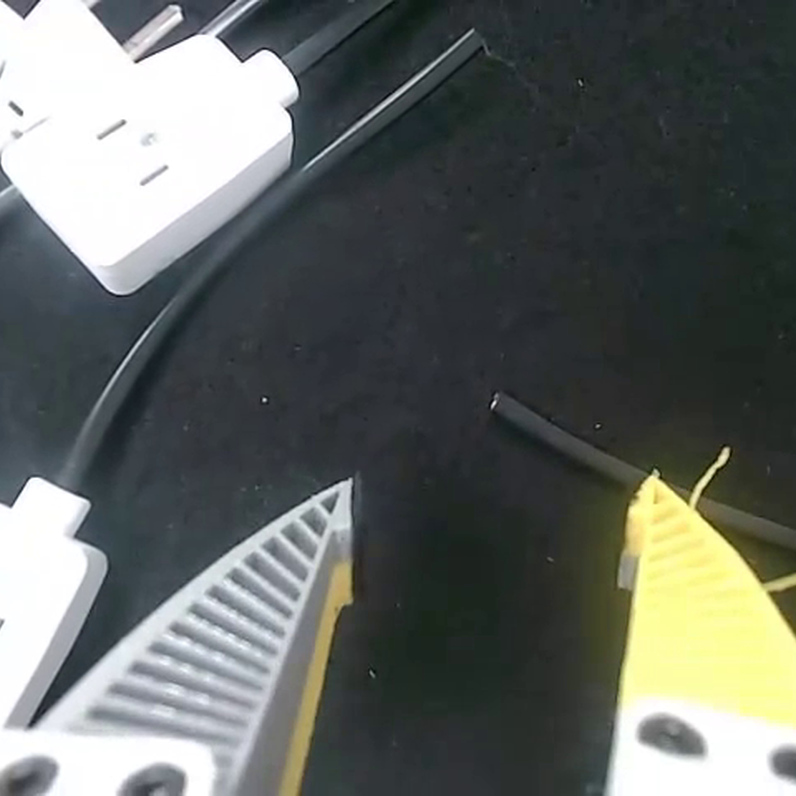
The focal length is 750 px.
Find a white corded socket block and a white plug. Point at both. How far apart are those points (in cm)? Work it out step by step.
White corded socket block: pixel (136, 173), depth ≈ 14.2 cm
White plug: pixel (62, 53), depth ≈ 15.0 cm
Offset across the image ≈ 3.2 cm
Depth offset = 15.0 - 14.2 = 0.8 cm
Distance = sqrt(offset across the image^2 + depth offset^2) = sqrt(3.2^2 + 0.8^2) = 3.3 cm
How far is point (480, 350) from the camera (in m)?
0.168
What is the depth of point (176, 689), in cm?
8.3
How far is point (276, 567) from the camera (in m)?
0.101
